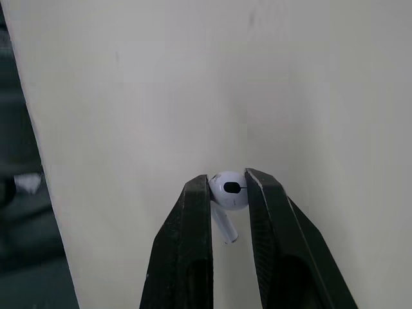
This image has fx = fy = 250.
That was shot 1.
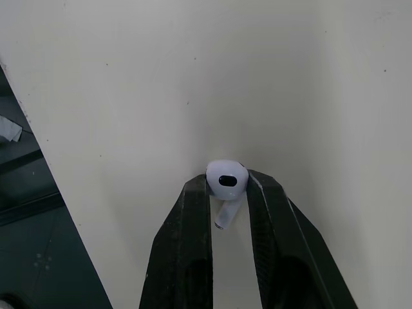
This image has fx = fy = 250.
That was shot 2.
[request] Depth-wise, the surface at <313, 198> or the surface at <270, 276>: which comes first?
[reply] the surface at <270, 276>
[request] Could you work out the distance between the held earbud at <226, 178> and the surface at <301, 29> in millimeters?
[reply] approximately 62 millimeters
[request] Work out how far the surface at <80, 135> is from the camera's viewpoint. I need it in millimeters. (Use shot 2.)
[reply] approximately 104 millimeters
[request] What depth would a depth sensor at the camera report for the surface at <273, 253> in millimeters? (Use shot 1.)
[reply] approximately 63 millimeters
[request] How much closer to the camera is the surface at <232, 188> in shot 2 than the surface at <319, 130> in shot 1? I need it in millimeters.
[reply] 39 millimeters
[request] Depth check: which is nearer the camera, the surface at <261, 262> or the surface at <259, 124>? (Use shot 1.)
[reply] the surface at <261, 262>
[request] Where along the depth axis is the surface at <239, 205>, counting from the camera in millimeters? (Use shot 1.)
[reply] approximately 93 millimeters
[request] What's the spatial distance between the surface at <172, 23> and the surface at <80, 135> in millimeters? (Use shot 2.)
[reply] approximately 58 millimeters
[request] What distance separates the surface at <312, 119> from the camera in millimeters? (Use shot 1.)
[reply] approximately 132 millimeters
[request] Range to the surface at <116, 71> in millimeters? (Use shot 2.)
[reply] approximately 97 millimeters
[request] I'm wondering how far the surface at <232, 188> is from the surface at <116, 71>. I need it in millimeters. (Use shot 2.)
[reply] approximately 63 millimeters
